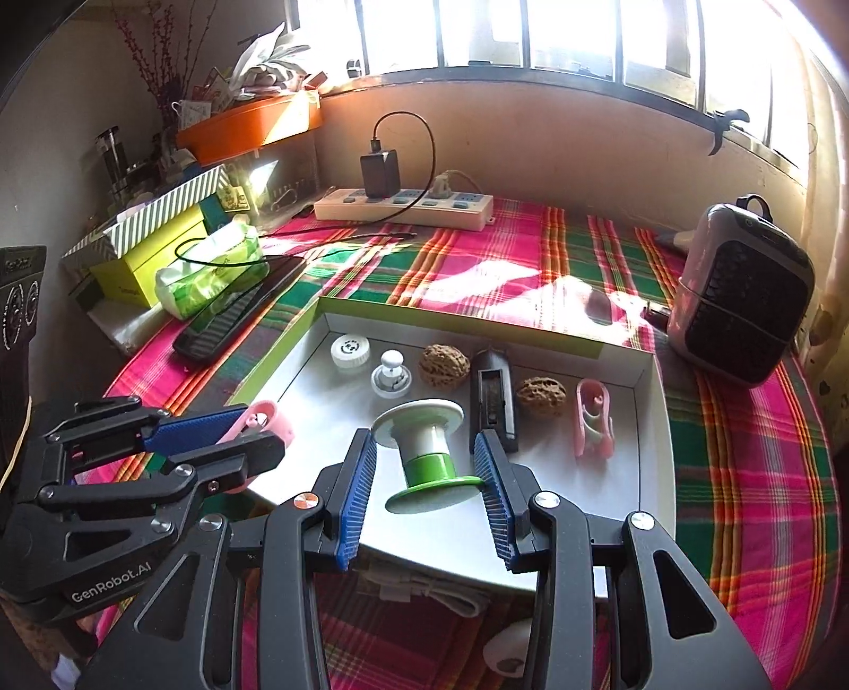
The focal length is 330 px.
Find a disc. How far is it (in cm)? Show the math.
Position in the image: (391, 374)
Opposite edges: (391, 350), (391, 398)
Size in the image = 398 - 350 = 48 px
Physical size ≈ 3.0 cm
Depth = focal length * physical size / size in the image = 330 * 3.0 / 48 = 20.6 cm
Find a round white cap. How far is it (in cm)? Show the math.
Position in the image: (351, 351)
Opposite edges: (330, 351), (369, 351)
Size in the image = 369 - 330 = 39 px
Physical size ≈ 2.7 cm
Depth = focal length * physical size / size in the image = 330 * 2.7 / 39 = 22.8 cm
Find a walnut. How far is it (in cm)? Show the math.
Position in the image: (444, 368)
Opposite edges: (419, 360), (469, 373)
Size in the image = sqrt((469 - 419)^2 + (373 - 360)^2) = 52 px
Physical size ≈ 3.1 cm
Depth = focal length * physical size / size in the image = 330 * 3.1 / 52 = 19.7 cm
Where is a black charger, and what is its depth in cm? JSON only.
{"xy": [380, 173], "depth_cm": 38.6}
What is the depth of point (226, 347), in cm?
25.6
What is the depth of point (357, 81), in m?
0.422
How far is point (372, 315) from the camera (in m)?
0.229
